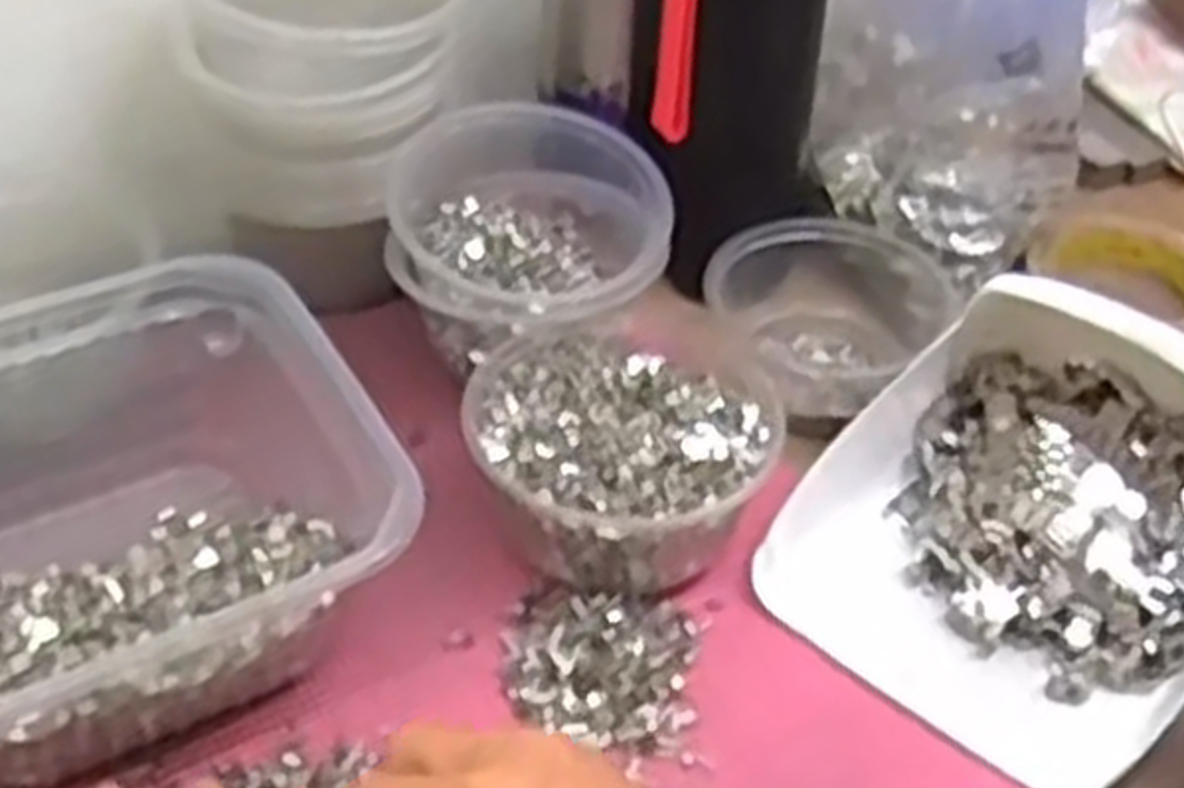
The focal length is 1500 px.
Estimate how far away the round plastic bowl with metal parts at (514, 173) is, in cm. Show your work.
Edge pixels: (387, 209), (673, 209)
Physical size ≈ 12.1 cm
Size in the image = 673 - 387 = 286 px
Depth = focal length × physical size / size in the image = 1500 × 12.1 / 286 = 63.5 cm
